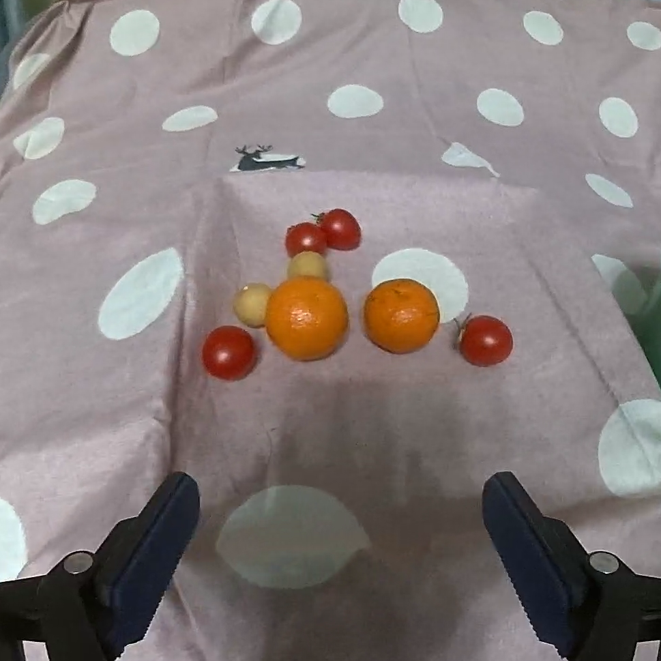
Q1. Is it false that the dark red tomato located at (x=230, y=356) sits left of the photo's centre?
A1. no

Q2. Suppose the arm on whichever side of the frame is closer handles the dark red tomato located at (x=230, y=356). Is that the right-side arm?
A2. no

